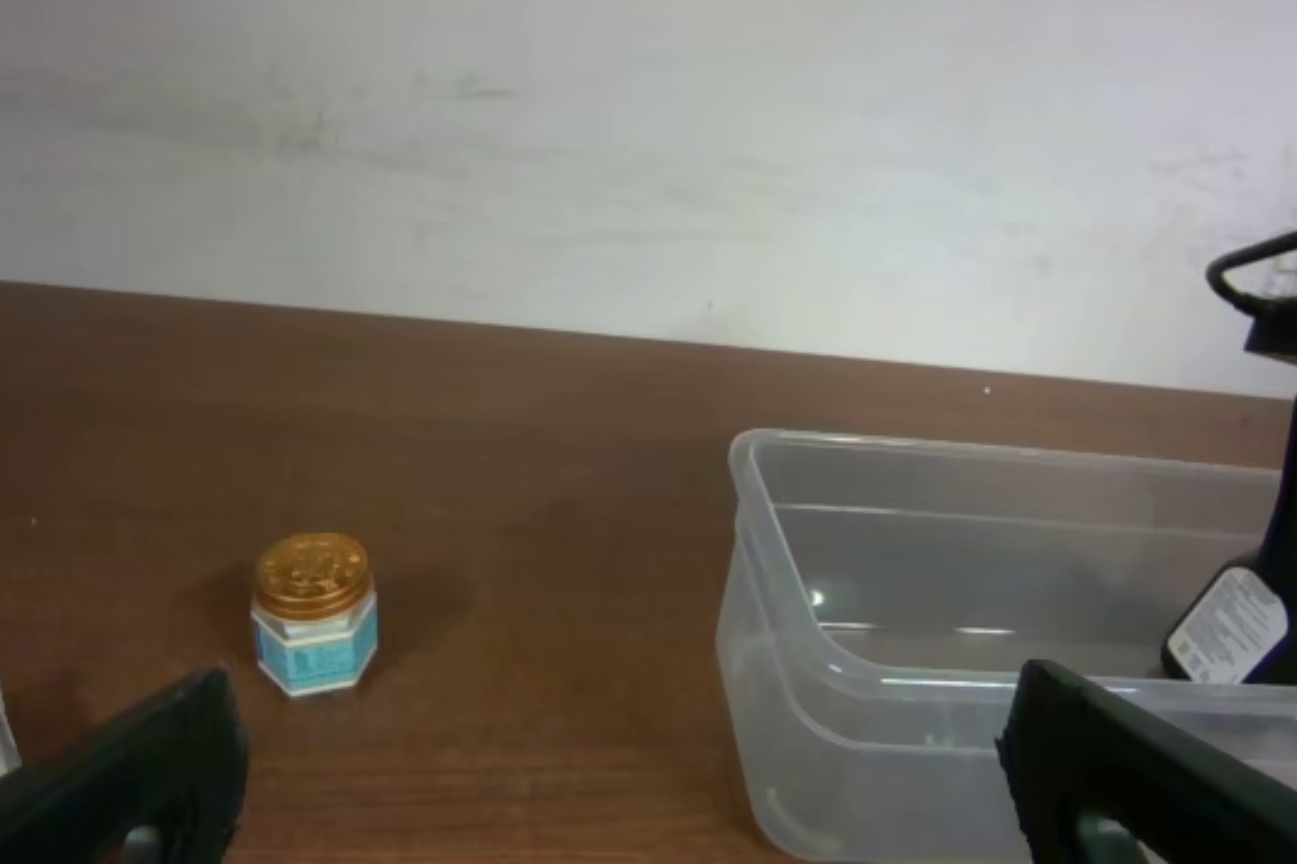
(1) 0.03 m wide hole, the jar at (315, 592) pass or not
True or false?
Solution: false
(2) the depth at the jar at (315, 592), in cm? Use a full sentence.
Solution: Relative to the camera, the jar at (315, 592) sits at a depth of 27.6 cm.
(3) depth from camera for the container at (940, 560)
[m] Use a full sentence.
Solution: The container at (940, 560) lies at roughly 0.349 m from the camera.
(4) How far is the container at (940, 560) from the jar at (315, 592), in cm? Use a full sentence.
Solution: Going straight from the container at (940, 560) to the jar at (315, 592) covers 25.8 cm.
